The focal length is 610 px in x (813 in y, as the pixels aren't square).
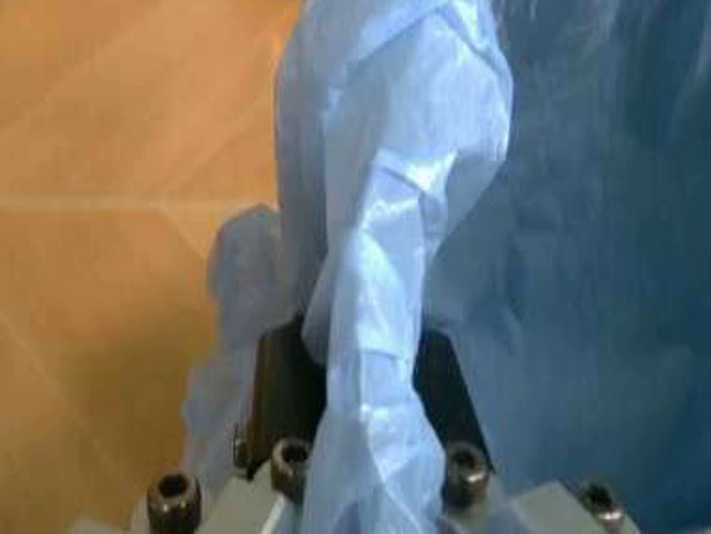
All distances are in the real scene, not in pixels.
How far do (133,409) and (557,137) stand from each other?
1.122 feet

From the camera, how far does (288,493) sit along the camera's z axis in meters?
0.094

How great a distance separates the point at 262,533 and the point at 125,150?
1.673ft

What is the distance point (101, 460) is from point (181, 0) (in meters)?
0.378

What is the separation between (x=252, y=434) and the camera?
0.354ft

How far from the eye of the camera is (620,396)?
0.251 metres

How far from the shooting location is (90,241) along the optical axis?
0.490 meters

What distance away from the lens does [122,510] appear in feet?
1.328

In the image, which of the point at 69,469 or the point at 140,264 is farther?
the point at 140,264

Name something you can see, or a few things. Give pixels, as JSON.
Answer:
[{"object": "bag", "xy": [381, 348]}]

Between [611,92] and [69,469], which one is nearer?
[611,92]

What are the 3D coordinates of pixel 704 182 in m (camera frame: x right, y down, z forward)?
(0.119, -0.021, 0.220)

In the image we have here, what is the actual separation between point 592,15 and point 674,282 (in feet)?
0.280

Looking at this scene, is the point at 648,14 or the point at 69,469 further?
the point at 69,469

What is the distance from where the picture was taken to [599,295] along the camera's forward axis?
247 millimetres

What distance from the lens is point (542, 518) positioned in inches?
3.14

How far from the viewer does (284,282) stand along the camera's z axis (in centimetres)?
14.1

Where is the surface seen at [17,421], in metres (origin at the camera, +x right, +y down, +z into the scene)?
(-0.252, 0.086, 0.417)
